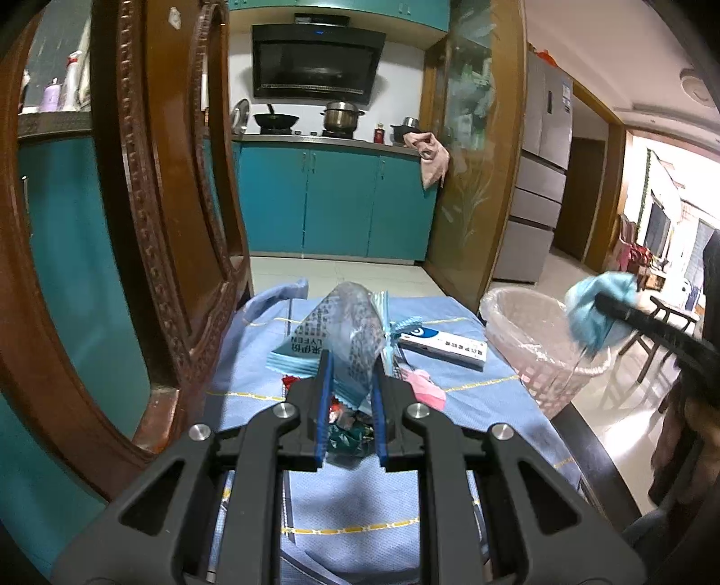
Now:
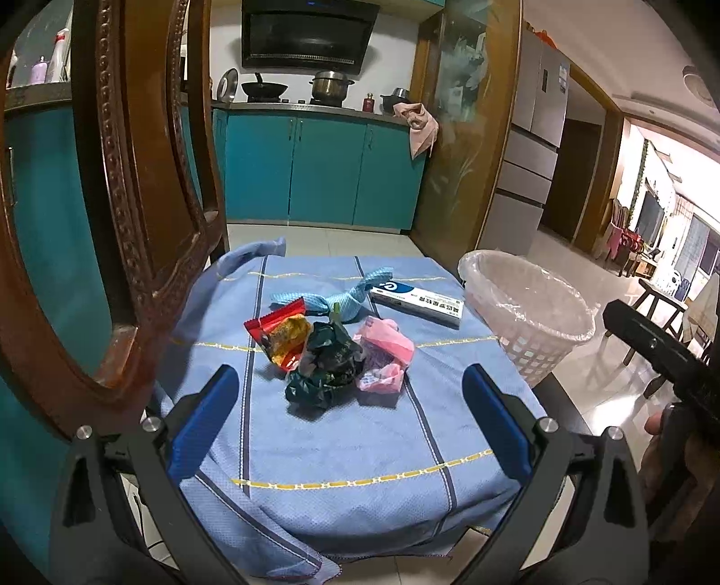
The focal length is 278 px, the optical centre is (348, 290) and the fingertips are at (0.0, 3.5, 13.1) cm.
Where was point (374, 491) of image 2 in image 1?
[411, 531]
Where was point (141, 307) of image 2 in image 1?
[180, 368]
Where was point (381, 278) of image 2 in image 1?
[410, 327]
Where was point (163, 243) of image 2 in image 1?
[195, 298]
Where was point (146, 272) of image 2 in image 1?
[182, 331]
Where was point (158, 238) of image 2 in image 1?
[191, 293]
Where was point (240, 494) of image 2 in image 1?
[286, 541]
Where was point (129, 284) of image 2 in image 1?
[168, 346]
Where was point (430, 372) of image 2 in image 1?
[458, 415]
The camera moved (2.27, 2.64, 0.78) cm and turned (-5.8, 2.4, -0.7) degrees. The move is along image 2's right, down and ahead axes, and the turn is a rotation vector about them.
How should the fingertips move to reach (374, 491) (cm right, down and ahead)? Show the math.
Match in image 1: (411, 531)
Lens distortion: too large to triangulate
Estimated depth ≈ 17.4 cm
Right of the camera ≈ 2.0 cm
Down from the camera ≈ 15.8 cm
From the fingertips = (right, down, depth) - fingertips = (2.0, 15.8, 17.4) - (0.0, 3.5, 13.1) = (2.0, 12.3, 4.3) cm
Is that point where the fingertips would close? no
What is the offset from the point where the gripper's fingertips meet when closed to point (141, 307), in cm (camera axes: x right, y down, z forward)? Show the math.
Match in image 1: (180, 368)
Lens distortion: too large to triangulate
Estimated depth ≈ 16.6 cm
Right of the camera ≈ -15.7 cm
Down from the camera ≈ 1.3 cm
From the fingertips = (right, down, depth) - fingertips = (-15.7, 1.3, 16.6) - (0.0, 3.5, 13.1) = (-15.7, -2.2, 3.5) cm
Is that point where the fingertips would close? no
